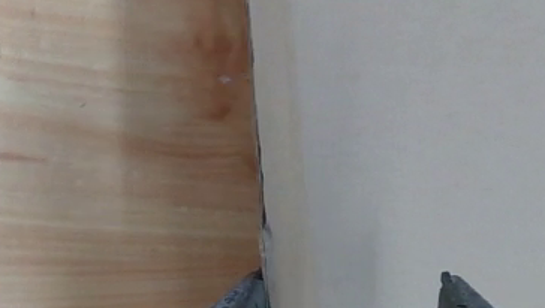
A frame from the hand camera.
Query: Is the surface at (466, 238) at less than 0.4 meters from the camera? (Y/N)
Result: Y
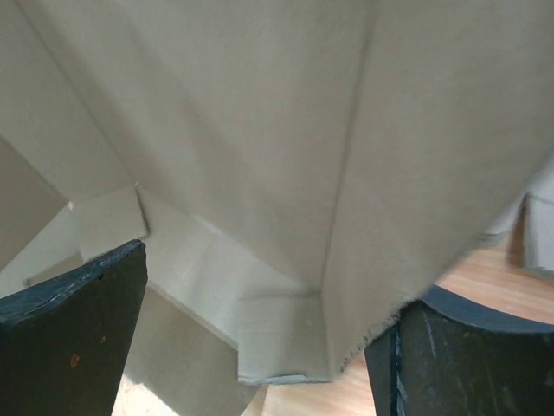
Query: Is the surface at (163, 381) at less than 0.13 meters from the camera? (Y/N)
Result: N
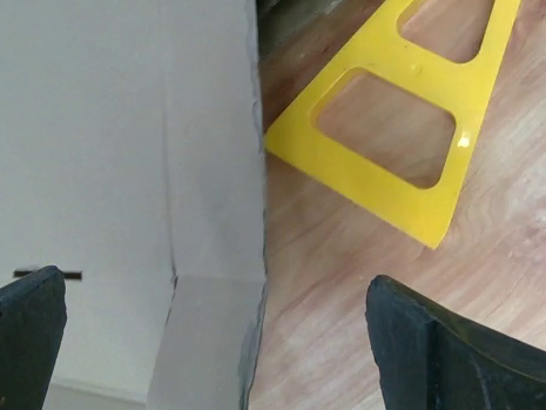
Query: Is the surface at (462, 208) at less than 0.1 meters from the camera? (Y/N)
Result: N
